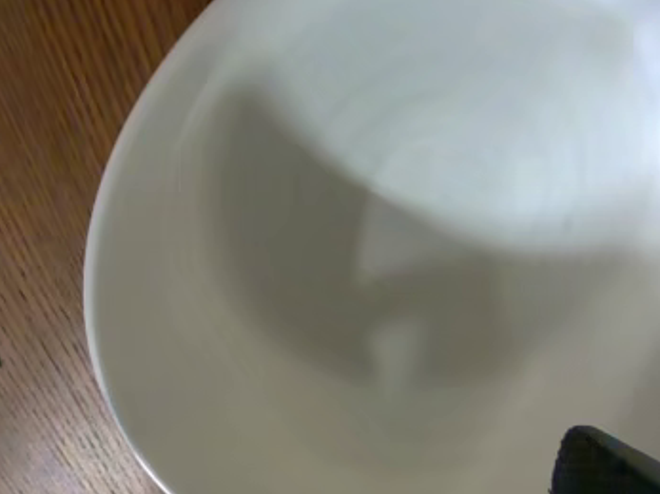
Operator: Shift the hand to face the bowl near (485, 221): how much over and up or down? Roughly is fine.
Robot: Right by 5cm / up by 2cm
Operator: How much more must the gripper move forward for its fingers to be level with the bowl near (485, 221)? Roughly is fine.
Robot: 5cm
